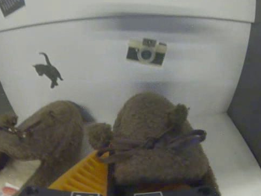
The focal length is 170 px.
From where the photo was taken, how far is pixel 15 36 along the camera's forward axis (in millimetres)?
169

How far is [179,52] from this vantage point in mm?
196

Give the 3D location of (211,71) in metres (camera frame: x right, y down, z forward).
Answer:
(0.109, -0.038, 0.213)

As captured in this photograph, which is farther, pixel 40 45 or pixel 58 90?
pixel 58 90

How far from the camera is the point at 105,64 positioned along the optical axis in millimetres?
201

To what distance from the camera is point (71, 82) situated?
21.5 cm

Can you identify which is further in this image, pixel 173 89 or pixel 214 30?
pixel 173 89

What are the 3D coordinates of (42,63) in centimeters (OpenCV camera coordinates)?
(-11.2, -4.8, 19.6)

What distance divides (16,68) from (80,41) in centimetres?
10.6

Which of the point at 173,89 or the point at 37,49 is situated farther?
the point at 173,89

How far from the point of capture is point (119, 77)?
0.214m

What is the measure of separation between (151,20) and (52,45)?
120 millimetres

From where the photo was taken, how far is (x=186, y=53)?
0.197 m

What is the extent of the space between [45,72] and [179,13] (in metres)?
0.186

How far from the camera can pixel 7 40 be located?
171 mm

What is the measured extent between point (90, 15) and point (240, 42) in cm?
19.7

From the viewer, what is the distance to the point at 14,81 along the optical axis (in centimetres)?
21.1
